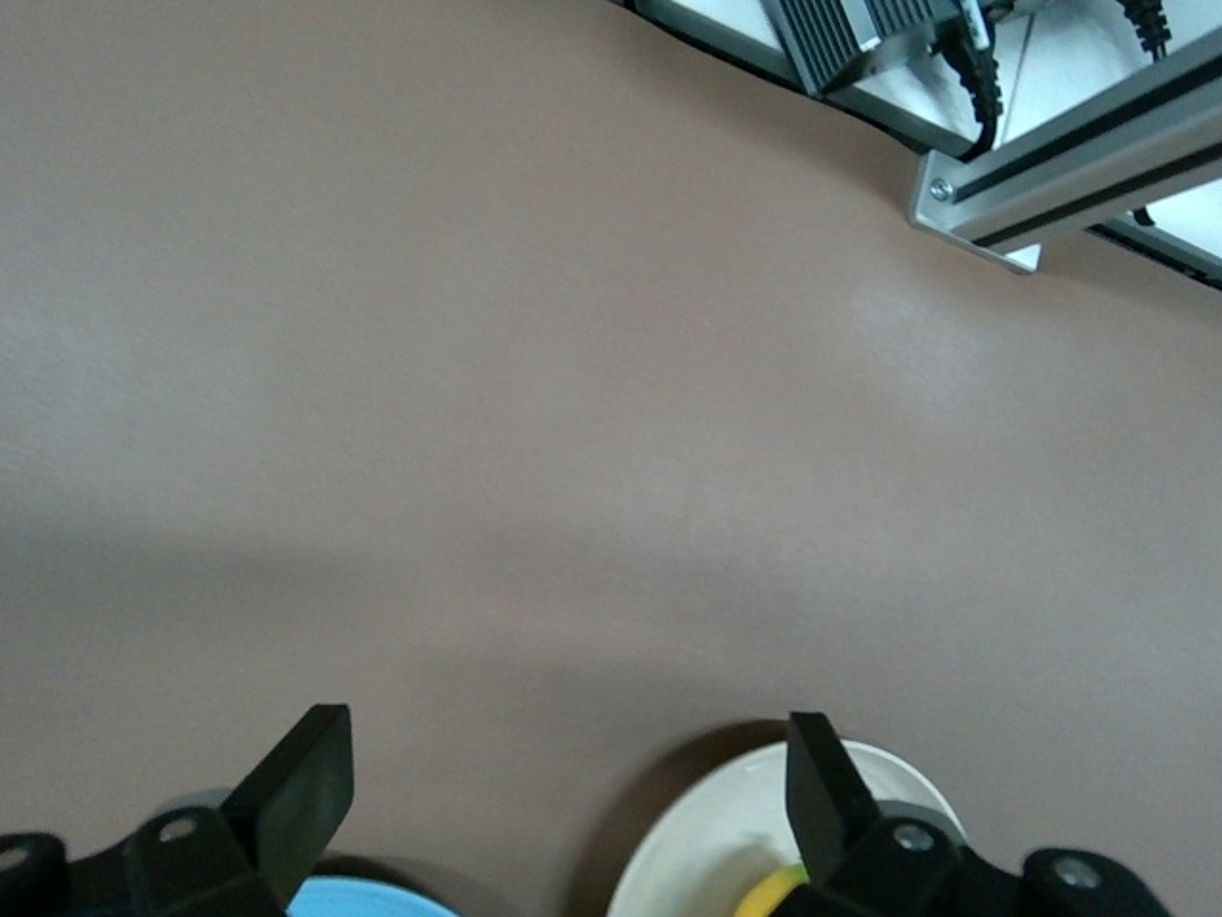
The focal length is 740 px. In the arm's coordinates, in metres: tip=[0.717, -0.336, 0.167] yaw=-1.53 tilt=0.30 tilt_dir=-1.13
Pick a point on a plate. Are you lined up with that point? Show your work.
Plate: at (722, 835)
Where the gripper would land: (488, 619)
Error right in the image ~ 0.108 m
Error up in the image ~ -0.108 m
Image right, in the arm's axes = (cos(yaw), sin(yaw)) = (cos(-1.53), sin(-1.53)) = (0.041, -0.999)
Image up, in the arm's axes = (-sin(yaw), cos(yaw)) = (0.999, 0.041)
Move = error right * image right + error up * image up = 0.108 * (0.041, -0.999) + (-0.108) * (0.999, 0.041) = (-0.103, -0.112) m
Goal = tip + move = (0.717, -0.336) + (-0.103, -0.112) = (0.614, -0.448) m
Distance to move = sqrt((-0.103)**2 + (-0.112)**2) = 0.152 m
Lined up (within 0.02 m)? 0.152 >= 0.02, so no
